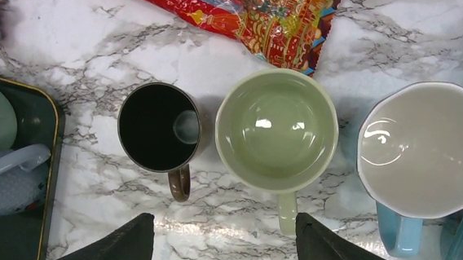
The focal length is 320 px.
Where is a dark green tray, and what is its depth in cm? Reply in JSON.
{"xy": [11, 242], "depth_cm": 38.0}
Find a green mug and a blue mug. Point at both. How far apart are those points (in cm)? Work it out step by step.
Green mug: at (277, 123), depth ≈ 30.6 cm
Blue mug: at (420, 152), depth ≈ 26.4 cm
Difference across the image ≈ 11.8 cm
Depth difference = 30.6 - 26.4 = 4.2 cm
Straight-line distance = √(difference across the image² + depth difference²) = √(11.8² + 4.2²) = 12.5 cm
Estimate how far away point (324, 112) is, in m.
0.24
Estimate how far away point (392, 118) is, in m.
0.28
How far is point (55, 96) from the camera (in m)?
0.34
